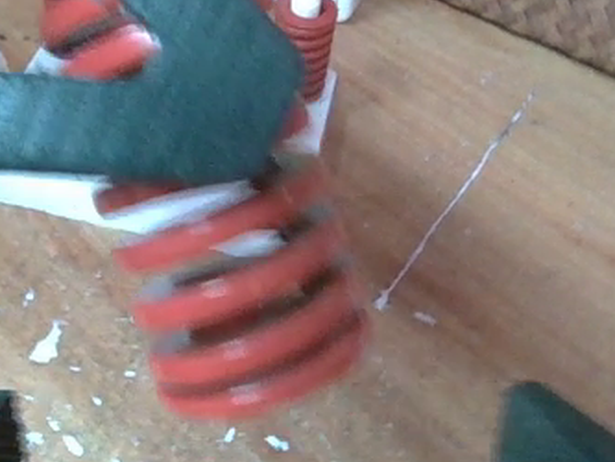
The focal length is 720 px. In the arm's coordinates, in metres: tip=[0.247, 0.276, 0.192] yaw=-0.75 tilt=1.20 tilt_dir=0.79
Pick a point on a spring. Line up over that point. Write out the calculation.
Spring: at (253, 328)
Where the gripper would land: (261, 419)
Gap right in the picture ≈ -0.002 m
Gap up in the picture ≈ 0.001 m
Picture right, in the arm's axes = (cos(yaw), sin(yaw)) = (cos(-0.75), sin(-0.75)) = (0.732, -0.682)
Picture up, in the arm's axes = (-sin(yaw), cos(yaw)) = (0.682, 0.732)
Move = gap right × picture right + gap up × picture up = -0.002 × (0.732, -0.682) + 0.001 × (0.682, 0.732) = (-0.001, 0.002) m
New position = tip + move = (0.247, 0.276) + (-0.001, 0.002) = (0.246, 0.278) m
Length of the move = √((-0.001)² + 0.002²) = 0.002 m
Lined up before moving (within 0.02 m)? 0.002 < 0.02, so yes
